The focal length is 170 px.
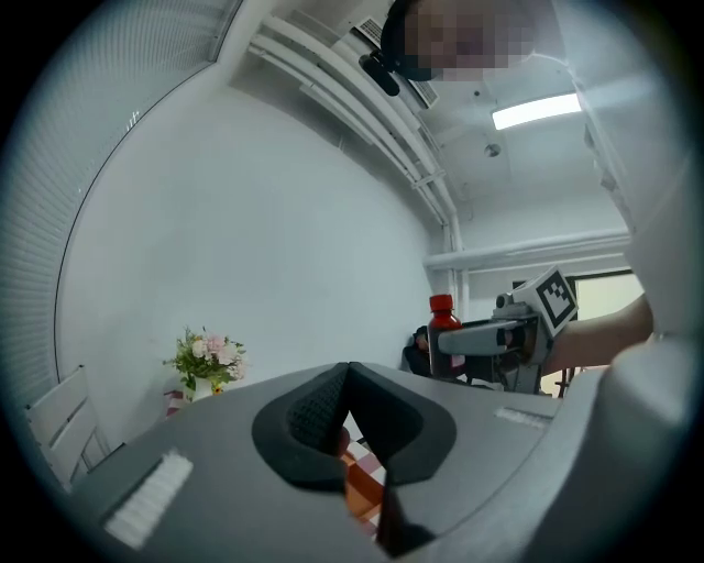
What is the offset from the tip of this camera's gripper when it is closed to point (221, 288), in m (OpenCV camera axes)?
(-0.631, -0.014, 0.562)

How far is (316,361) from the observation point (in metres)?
0.98

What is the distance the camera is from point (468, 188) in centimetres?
210.1

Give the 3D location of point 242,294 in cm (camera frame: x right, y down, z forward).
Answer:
(-54.6, 6.9, 73.7)

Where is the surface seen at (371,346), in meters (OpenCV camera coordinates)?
(0.158, 0.563, 1.339)

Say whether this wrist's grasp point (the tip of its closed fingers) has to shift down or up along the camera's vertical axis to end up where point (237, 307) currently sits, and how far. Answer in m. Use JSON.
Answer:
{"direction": "down", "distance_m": 0.079}

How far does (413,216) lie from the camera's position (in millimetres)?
2100

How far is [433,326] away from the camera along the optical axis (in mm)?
207

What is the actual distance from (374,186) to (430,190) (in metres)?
0.76

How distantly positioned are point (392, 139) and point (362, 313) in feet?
5.07

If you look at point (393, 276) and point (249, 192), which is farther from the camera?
point (393, 276)

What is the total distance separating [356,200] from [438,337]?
4.555ft

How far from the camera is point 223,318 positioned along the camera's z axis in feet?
2.18

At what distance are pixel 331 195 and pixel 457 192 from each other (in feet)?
6.42

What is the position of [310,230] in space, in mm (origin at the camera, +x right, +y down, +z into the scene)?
(-270, -324, 1031)

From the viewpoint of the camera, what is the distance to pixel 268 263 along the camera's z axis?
0.84 meters

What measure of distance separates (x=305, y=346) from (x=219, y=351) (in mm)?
632

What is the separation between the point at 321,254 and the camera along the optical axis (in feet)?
3.53

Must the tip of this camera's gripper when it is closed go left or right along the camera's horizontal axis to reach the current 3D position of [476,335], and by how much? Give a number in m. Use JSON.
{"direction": "right", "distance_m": 0.135}

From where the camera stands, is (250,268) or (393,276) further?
(393,276)

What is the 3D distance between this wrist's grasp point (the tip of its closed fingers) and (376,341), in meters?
1.38

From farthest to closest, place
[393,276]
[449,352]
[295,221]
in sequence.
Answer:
[393,276] → [295,221] → [449,352]

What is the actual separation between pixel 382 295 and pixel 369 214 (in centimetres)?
74.4

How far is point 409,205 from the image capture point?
2071 millimetres

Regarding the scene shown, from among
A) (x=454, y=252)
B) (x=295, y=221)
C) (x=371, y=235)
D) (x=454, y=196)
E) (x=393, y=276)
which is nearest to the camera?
(x=295, y=221)

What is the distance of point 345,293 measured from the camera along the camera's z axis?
1196 millimetres

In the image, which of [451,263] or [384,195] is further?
[451,263]
